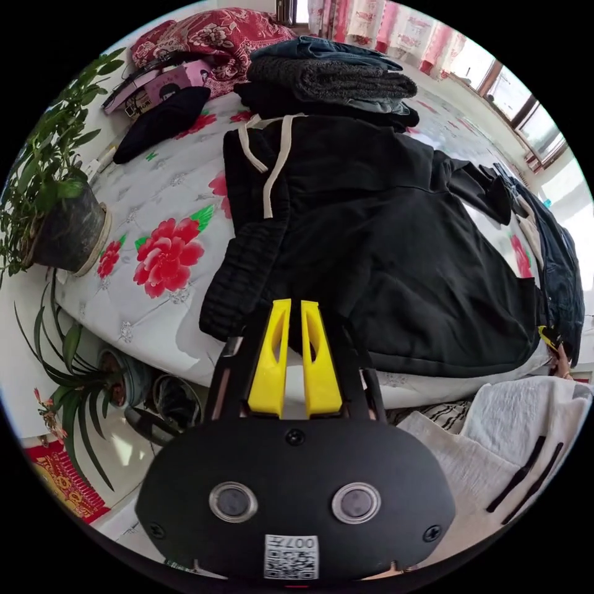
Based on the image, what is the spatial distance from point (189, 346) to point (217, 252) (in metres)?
0.138

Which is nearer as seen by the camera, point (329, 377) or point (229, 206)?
point (329, 377)

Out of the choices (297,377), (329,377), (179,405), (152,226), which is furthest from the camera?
(179,405)

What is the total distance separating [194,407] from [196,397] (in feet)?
0.283

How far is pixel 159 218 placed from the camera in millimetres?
238

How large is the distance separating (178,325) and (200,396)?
2.263 feet

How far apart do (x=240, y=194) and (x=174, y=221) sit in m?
0.128

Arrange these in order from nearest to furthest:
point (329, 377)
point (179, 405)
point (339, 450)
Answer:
point (339, 450) → point (329, 377) → point (179, 405)

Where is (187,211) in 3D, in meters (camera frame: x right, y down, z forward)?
(-0.190, -0.157, 0.241)

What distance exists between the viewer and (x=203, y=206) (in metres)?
0.242

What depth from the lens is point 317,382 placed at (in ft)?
0.232

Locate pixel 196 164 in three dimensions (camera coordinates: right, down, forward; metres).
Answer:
(-0.211, -0.286, 0.257)

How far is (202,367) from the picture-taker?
0.673 ft

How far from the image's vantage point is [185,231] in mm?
235

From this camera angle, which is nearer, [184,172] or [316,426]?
[316,426]

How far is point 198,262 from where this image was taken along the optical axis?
8.91 inches

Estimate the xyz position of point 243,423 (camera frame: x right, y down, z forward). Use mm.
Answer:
(-19, 41, 49)

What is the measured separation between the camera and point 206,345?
0.208 metres

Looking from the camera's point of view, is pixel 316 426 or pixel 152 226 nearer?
pixel 316 426

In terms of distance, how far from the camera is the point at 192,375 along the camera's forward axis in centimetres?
20.8

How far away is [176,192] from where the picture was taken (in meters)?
0.247

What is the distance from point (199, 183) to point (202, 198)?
0.148 ft

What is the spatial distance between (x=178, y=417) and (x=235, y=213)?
1.055m
